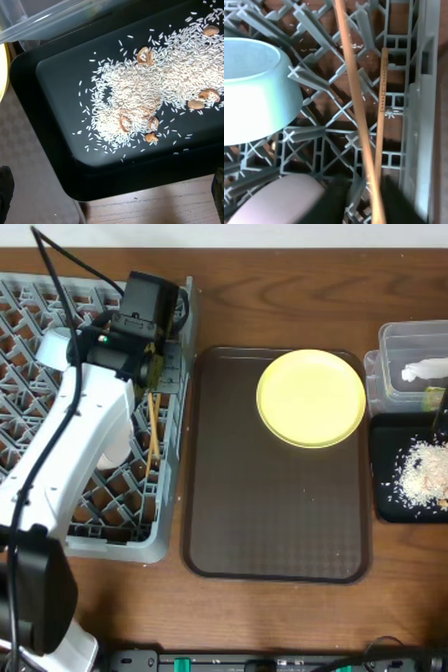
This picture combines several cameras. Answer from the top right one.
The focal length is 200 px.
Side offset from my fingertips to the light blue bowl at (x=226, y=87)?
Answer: Left 0.098 m
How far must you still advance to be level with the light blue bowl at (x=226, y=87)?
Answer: 0.066 m
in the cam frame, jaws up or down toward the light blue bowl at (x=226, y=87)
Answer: Up
